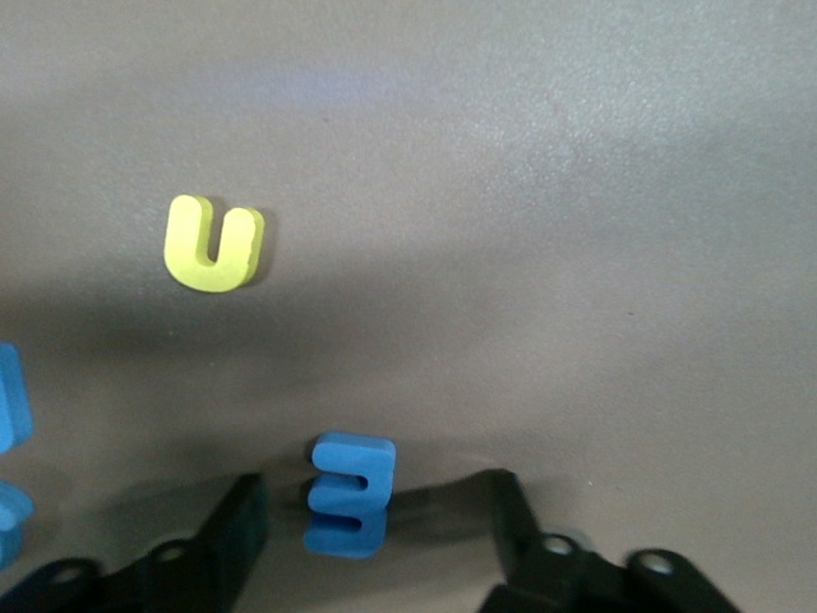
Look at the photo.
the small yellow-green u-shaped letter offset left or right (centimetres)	5.0 to the left
